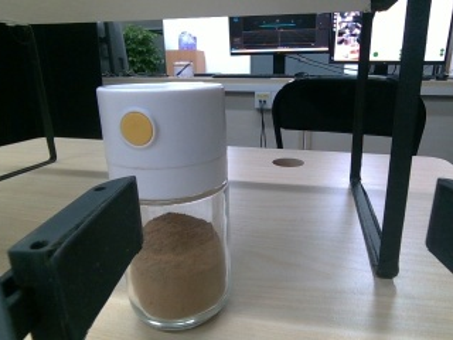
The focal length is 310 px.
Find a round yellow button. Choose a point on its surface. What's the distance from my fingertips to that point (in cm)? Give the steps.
Where the fingertips would meet: pixel (279, 186), depth: about 11.2 cm
Round yellow button: pixel (136, 123), depth: about 12.6 cm
Ahead = object depth - fingertip depth = 12.6 - 11.2 = 1.4 cm
Right of the fingertips: about -5.8 cm
Down from the fingertips: about -2.5 cm
Straight-line distance = sqrt(ahead^2 + right^2 + down^2) = sqrt(1.4^2 + (-5.8)^2 + (-2.5)^2) = 6.5 cm
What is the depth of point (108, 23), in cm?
197.0
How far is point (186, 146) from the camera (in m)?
0.13
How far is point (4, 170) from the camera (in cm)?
44.8
